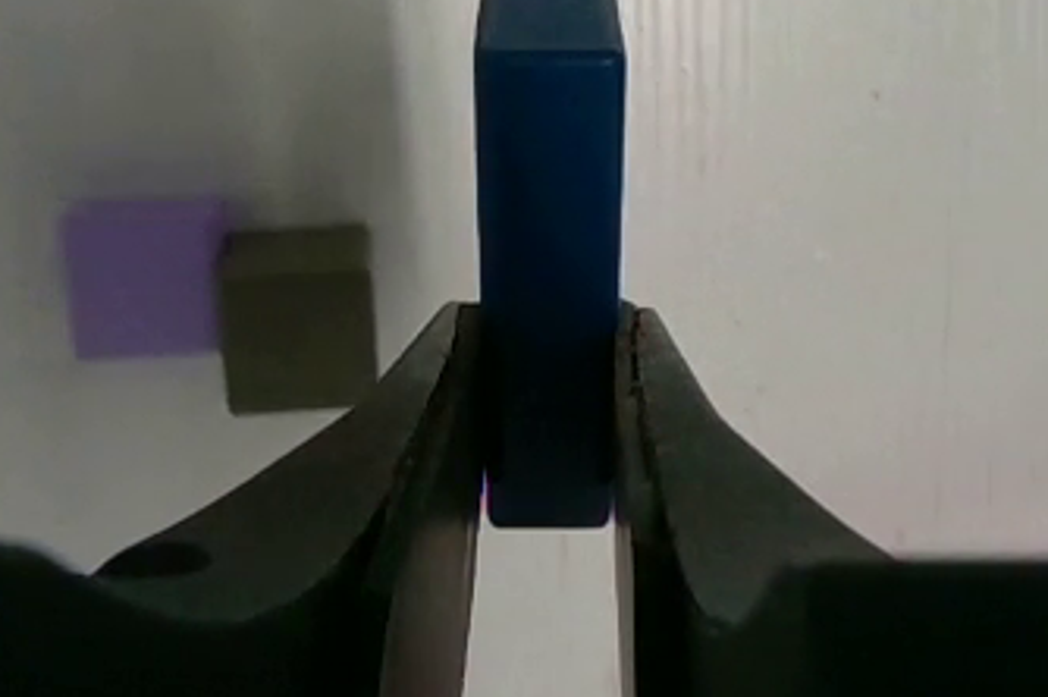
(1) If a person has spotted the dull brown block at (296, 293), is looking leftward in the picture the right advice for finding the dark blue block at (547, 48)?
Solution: no
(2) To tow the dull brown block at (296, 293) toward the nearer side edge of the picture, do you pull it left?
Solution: yes
